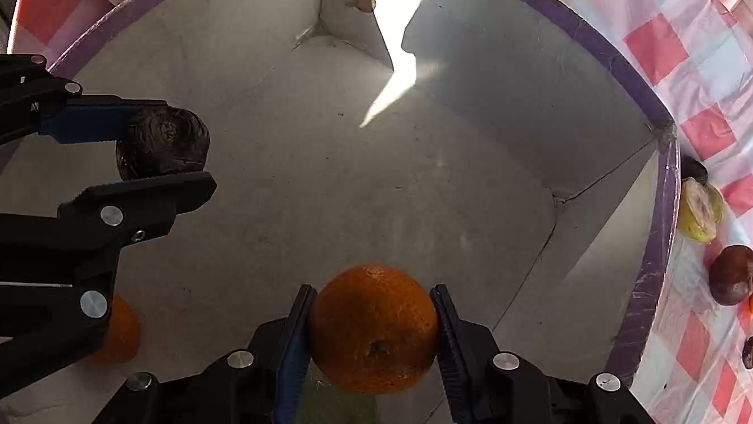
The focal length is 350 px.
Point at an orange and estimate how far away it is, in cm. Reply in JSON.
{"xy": [372, 320], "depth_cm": 9.2}
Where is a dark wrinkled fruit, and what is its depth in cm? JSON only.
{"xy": [163, 140], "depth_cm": 10.9}
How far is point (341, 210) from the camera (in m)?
0.214
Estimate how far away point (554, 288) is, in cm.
17.1
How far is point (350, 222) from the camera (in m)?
0.212
